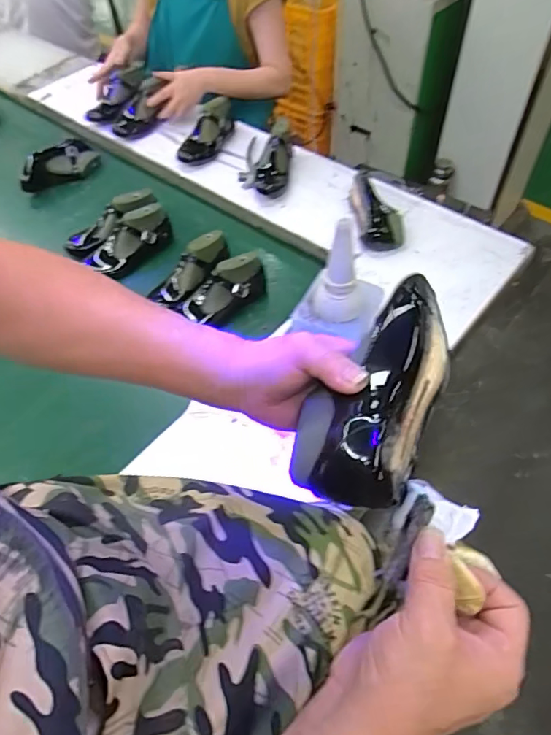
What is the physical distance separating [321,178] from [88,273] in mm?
833

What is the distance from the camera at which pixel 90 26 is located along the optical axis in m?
2.05

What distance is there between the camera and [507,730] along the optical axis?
115.4cm

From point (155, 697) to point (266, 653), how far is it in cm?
11.2

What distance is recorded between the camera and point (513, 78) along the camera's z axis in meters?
1.63

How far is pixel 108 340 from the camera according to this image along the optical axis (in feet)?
1.31

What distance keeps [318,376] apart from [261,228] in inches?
29.83

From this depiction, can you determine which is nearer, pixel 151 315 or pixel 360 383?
pixel 360 383

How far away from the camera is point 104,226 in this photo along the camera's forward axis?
40.18 inches

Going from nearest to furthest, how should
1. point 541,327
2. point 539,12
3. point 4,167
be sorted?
point 4,167
point 539,12
point 541,327

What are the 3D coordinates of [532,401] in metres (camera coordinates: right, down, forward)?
(0.824, 0.107, 1.648)

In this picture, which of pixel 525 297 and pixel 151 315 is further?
pixel 525 297

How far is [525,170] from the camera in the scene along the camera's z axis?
1.90 metres

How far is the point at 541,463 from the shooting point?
1538mm

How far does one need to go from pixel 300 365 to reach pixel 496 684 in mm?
223

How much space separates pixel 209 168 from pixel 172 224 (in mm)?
160

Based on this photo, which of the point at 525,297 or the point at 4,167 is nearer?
the point at 4,167

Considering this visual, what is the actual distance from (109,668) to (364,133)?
1.95 meters

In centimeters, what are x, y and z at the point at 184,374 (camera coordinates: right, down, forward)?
(-7.3, 0.5, 41.3)

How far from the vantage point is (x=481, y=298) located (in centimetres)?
89.4

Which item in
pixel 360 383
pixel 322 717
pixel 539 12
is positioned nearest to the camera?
pixel 322 717

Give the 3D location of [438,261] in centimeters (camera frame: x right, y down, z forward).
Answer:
(30.1, -19.5, 94.5)

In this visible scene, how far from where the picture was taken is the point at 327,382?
1.219 ft
